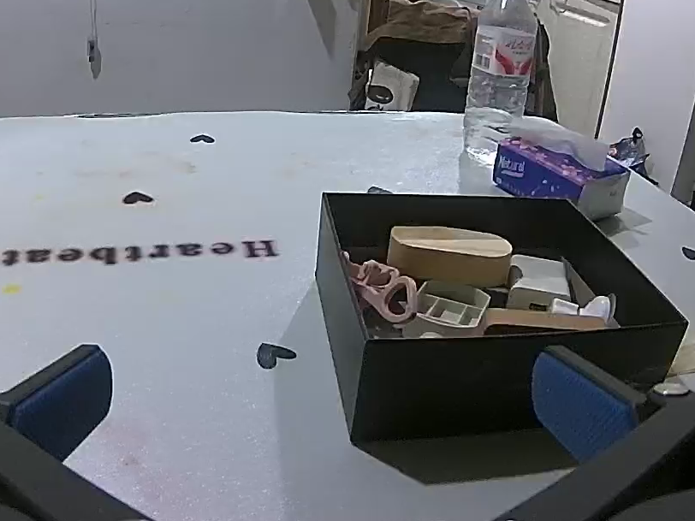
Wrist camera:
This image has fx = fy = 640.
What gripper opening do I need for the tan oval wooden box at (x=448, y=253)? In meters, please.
Close to 0.040 m.
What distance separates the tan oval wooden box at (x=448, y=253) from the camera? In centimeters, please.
Close to 43.2 cm.
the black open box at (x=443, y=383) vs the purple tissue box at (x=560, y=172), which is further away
The more distant is the purple tissue box.
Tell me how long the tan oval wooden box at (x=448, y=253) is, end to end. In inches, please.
It's about 3.4 in long.
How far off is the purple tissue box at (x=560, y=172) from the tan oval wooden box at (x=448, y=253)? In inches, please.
The distance is about 8.7 in.
